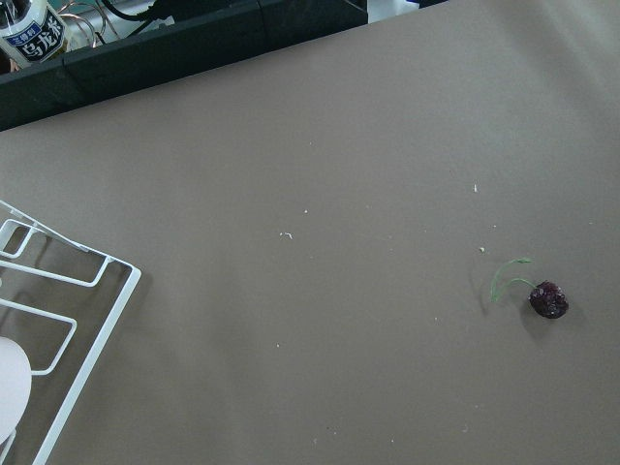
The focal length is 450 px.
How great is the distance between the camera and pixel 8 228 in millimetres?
391

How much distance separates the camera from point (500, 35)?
43.9 centimetres

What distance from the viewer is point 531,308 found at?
1.142 ft

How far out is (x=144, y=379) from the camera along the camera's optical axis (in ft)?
1.141

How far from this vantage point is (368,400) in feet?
1.091

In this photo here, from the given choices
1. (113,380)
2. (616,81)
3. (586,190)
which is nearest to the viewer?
(113,380)

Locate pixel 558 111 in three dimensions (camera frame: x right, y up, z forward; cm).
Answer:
(22.4, 11.1, 40.6)

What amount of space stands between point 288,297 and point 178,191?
0.140 metres

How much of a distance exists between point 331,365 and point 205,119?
253 millimetres

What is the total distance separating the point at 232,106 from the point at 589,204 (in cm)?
32.7

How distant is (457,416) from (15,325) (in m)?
0.355

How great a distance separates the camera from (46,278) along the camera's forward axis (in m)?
0.380

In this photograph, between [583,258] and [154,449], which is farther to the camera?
[583,258]

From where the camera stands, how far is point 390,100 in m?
0.421

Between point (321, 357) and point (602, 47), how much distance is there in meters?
0.392

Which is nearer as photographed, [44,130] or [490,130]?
[490,130]

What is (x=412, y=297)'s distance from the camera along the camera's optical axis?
357 millimetres

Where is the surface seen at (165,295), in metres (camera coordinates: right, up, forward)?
(-0.119, -0.050, 0.370)

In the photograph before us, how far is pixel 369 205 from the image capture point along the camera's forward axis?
0.386 metres

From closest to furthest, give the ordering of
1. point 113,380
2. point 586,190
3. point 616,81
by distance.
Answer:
point 113,380 → point 586,190 → point 616,81

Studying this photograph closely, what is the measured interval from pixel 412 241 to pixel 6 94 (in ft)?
1.264

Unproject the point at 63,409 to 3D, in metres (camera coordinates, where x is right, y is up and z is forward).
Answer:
(-0.183, -0.129, 0.333)

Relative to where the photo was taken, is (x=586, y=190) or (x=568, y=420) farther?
(x=586, y=190)
